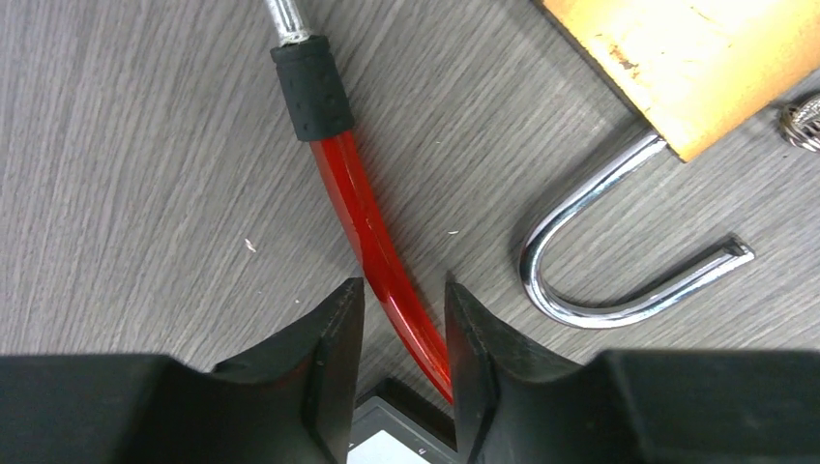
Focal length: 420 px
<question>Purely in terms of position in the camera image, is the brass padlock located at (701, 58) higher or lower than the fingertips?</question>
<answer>Higher.</answer>
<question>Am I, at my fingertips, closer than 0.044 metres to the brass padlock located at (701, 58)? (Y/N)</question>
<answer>N.</answer>
